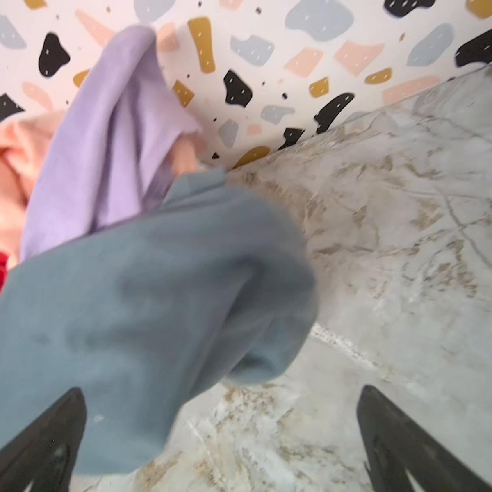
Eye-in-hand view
Prompt: I'm the arm. In my wrist camera, how far is the cloth at <106, 178> above or below where I'm pointing?
1: down by 4.3 cm
2: up by 4.3 cm
Response: 2: up by 4.3 cm

Prompt: Should the hand be moved left or right to match up with the cloth at <106, 178>?
1: left
2: right
Response: 1: left

Prompt: Project the fingertip-to-cloth at <106, 178> vector onto the approach axis: how long is it?
1: 11.1 cm
2: 5.7 cm
Response: 1: 11.1 cm

